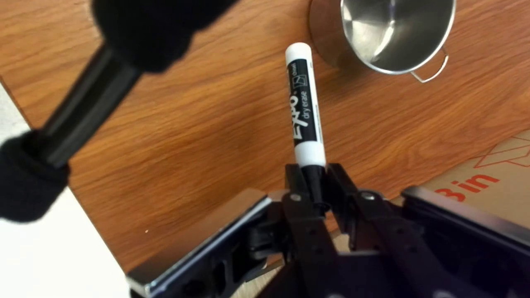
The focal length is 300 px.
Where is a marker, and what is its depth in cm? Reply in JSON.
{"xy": [309, 154], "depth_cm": 16.4}
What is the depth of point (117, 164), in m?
0.253
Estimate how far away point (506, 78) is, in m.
0.347
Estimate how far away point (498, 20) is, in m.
0.327
